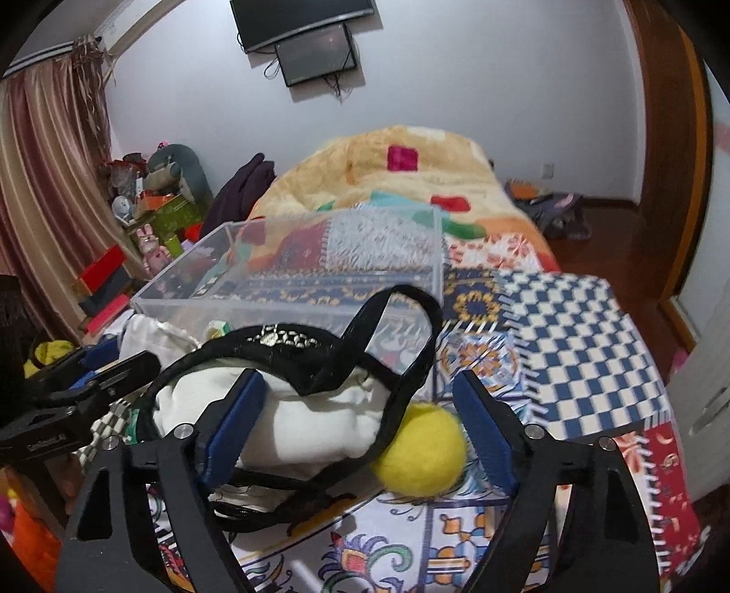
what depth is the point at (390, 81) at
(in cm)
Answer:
Approx. 115.3 centimetres
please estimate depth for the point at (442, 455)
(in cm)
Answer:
Approx. 10.8 centimetres
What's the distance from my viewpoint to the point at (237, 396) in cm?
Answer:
Approx. 8.6 centimetres
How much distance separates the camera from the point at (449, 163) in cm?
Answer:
Approx. 69.0 centimetres
